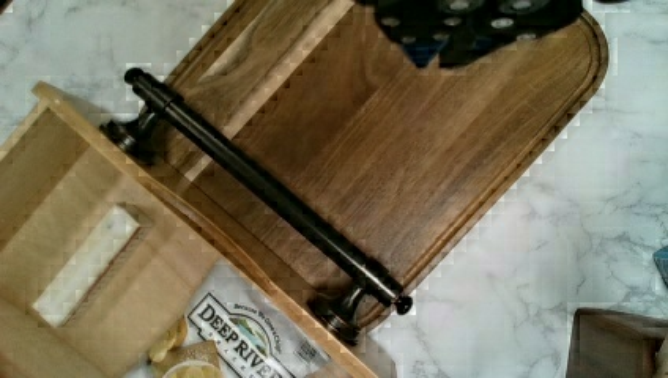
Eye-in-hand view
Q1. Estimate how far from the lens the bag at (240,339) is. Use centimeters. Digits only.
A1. 41.2

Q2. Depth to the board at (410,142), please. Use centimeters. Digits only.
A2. 45.2

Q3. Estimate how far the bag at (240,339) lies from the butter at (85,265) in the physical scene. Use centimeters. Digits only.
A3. 15.1

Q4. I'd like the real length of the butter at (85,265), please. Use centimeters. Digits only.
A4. 11.9

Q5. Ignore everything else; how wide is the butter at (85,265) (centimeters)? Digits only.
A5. 3.0

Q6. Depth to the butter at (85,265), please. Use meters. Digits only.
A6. 0.427

